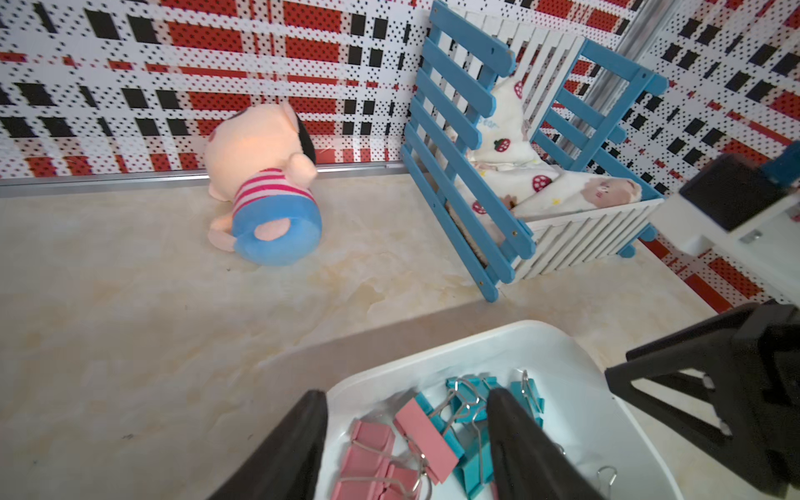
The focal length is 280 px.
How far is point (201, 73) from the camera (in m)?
0.331
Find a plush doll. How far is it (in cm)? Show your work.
Position in the image: (259, 148)
Endpoints: (259, 105), (266, 265)
Size in the image = √((266 - 259)² + (265 - 105)²) = 160 px
Actual size ≈ 15.2 cm
Depth = focal length × actual size / size in the image = 280 × 15.2 / 160 = 26.6 cm
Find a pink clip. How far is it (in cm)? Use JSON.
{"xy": [412, 422], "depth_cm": 21.1}
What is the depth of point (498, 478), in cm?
7.8
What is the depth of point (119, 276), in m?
0.258
